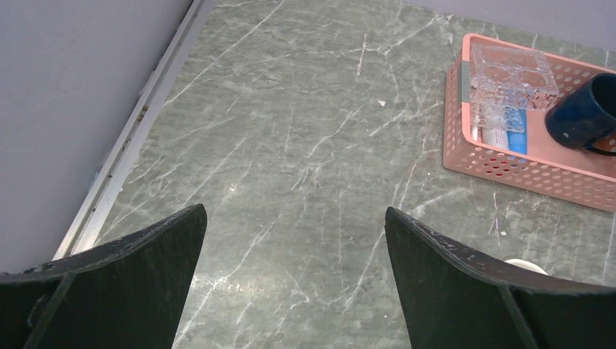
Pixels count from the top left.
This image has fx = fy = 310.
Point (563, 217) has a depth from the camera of 45.3 centimeters.
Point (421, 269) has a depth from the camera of 10.2 centimeters.
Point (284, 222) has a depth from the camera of 40.3 centimeters.
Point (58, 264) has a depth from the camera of 8.0 centimeters.
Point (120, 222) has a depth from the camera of 37.9 centimeters.
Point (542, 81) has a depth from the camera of 41.1 centimeters.
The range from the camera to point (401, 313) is 37.1 centimeters.
